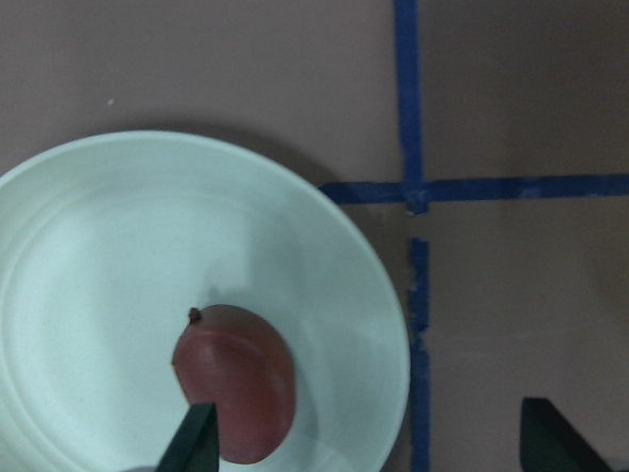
Input: How far away from the viewer does pixel (522, 101) sit? (Unit: inches)
Output: 8 inches
Input: How far off is pixel (136, 414) from pixel (526, 424)? (Unit: inches)
Output: 7 inches
Input: How much deeper does pixel (616, 71) sit in the image than pixel (526, 424)? (Unit: inches)
Output: 3 inches
